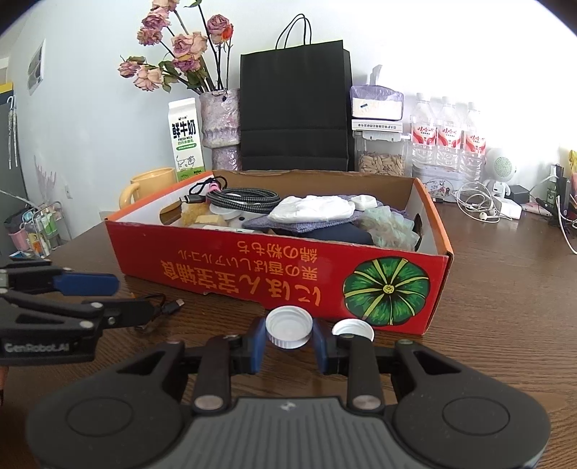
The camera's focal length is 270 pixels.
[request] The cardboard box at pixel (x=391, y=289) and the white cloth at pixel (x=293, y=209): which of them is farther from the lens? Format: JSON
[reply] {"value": "white cloth"}
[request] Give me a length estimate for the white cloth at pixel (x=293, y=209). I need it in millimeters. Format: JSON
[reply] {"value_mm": 73}
